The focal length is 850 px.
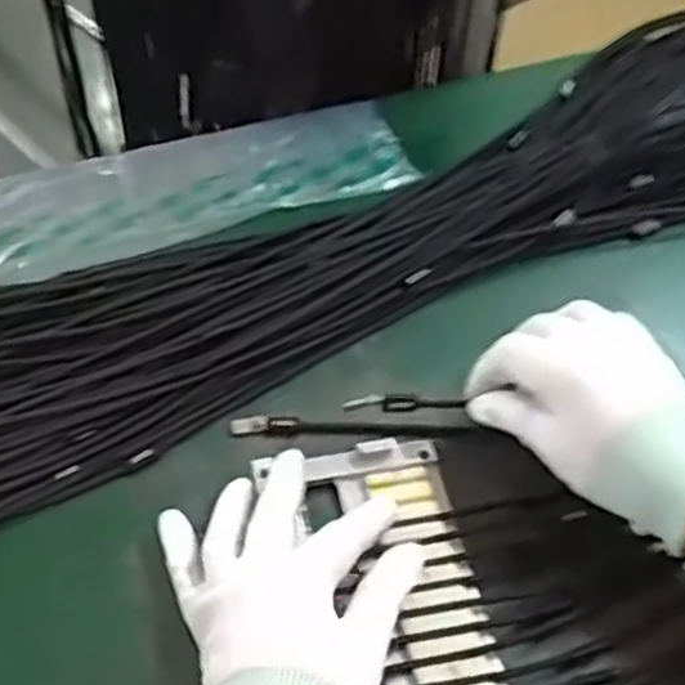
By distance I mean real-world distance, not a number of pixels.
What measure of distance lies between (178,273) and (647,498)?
12.11 inches

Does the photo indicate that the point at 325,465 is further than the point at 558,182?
No

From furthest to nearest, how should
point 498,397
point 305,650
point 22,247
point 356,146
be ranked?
1. point 356,146
2. point 22,247
3. point 498,397
4. point 305,650

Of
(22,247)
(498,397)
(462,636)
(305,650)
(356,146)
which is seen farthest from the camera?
(356,146)

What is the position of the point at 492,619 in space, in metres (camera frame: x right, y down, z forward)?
(0.072, 0.133, 0.410)

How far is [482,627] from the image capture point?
40.7cm

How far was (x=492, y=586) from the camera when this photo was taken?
42.3 centimetres

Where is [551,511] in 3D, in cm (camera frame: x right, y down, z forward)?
(10.7, 8.7, 44.1)

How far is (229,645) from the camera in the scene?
357 mm

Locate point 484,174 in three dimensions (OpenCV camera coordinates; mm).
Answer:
(92, -108, 568)

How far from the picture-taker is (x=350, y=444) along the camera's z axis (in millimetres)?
468

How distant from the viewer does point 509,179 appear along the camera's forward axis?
0.567 m

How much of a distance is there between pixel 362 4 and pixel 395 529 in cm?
38.8

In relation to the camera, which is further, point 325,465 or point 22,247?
point 22,247

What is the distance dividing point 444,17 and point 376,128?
9.2 cm

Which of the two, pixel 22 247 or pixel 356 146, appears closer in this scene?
pixel 22 247

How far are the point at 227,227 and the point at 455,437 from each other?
220mm

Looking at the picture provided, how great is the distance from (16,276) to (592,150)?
1.265 ft

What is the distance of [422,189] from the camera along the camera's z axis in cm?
57.2

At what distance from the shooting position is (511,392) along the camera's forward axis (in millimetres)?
443

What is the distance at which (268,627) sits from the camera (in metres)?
0.358

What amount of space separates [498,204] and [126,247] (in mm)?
246

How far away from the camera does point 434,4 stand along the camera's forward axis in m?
0.638
